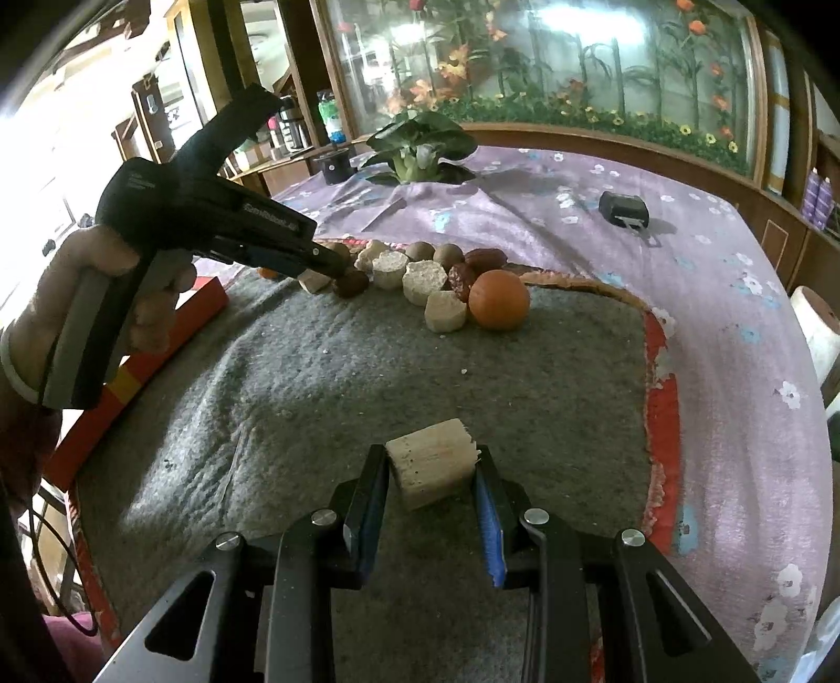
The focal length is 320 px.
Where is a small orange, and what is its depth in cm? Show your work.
Location: (500, 300)
Edges: (469, 298), (529, 301)
Span in the image = sqrt((529 - 469)^2 + (301 - 298)^2) = 60 px
Actual span ≈ 3.3 cm
Distance = focal length * actual span / span in the image = 320 * 3.3 / 60 = 17.6 cm
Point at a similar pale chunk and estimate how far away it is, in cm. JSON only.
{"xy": [424, 278], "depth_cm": 20.8}
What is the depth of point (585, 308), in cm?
17.8
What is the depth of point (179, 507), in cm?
13.6
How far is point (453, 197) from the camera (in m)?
0.349
